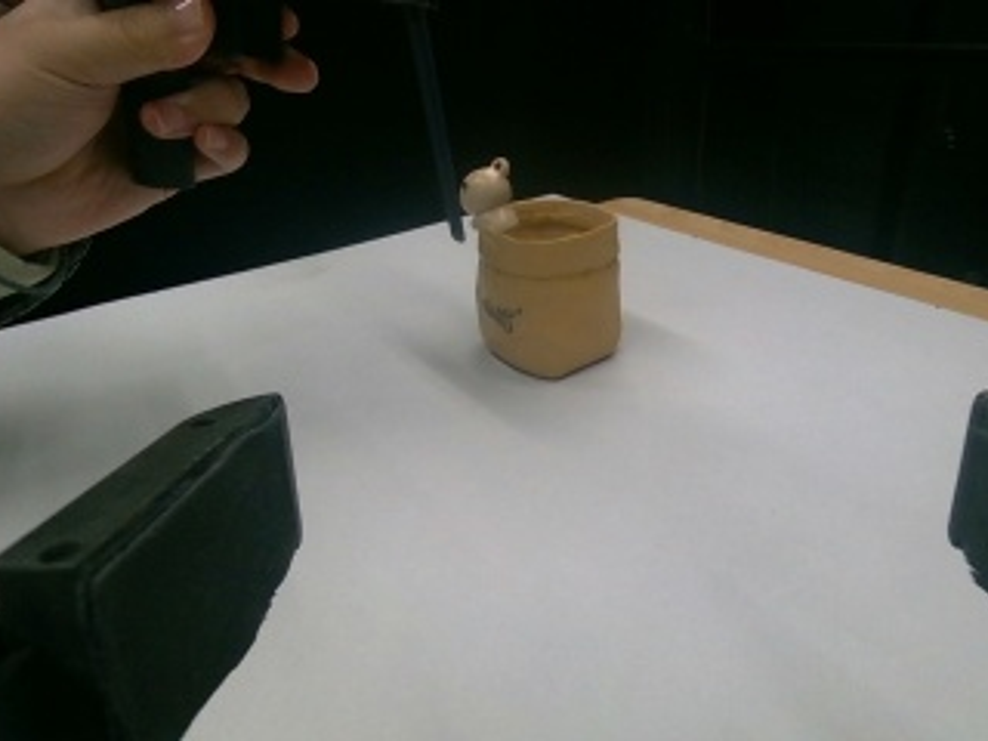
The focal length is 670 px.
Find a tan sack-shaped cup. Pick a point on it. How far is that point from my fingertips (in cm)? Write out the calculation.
Where the fingertips would meet: at (613, 409), depth ≈ 11.2 cm
Tan sack-shaped cup: at (551, 270), depth ≈ 32.9 cm
Ahead = object depth - fingertip depth = 32.9 - 11.2 = 21.7 cm
Right of the fingertips ≈ -1.4 cm
Down from the fingertips ≈ -5.5 cm
Distance = √(ahead² + right² + down²) = √(21.7² + (-1.4)² + (-5.5)²) = 22.4 cm
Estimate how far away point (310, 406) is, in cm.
34.7
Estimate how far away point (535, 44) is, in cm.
108.2
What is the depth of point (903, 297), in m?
0.43
